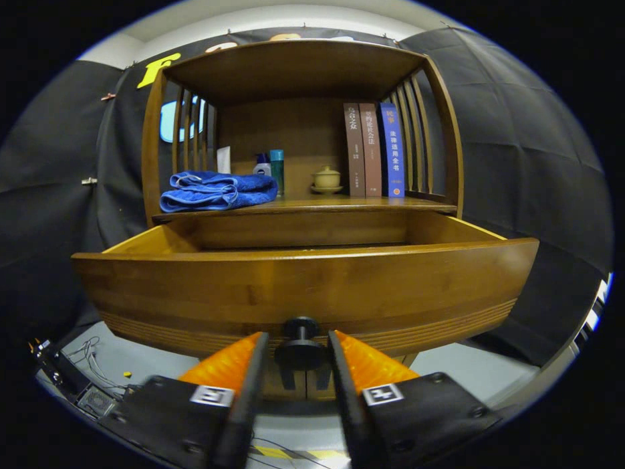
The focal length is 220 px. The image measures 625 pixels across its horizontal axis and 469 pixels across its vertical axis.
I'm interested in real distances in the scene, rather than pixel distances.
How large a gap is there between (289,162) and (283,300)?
0.548 m

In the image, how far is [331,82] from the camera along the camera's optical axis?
1.471 feet

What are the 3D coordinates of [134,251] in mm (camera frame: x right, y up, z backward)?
(-247, -24, -229)

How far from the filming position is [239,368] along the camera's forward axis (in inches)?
3.49

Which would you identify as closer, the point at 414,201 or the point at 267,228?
the point at 414,201

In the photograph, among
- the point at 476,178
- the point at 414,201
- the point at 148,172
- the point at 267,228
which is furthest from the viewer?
the point at 476,178

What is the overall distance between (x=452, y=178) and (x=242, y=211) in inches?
13.73

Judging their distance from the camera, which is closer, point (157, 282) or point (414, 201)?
point (157, 282)

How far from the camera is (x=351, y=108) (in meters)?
0.429

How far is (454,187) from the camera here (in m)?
0.304

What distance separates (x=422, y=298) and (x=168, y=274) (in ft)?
0.689

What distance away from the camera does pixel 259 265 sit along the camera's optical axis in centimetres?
14.6

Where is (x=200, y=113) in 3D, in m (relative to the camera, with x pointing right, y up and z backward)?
(-0.311, 0.407, -0.475)

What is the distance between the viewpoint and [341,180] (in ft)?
1.962

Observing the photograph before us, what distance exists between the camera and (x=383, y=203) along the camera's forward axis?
339 millimetres

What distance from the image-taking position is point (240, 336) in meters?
0.160

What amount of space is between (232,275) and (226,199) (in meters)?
0.182

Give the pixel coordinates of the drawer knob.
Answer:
[300,343]
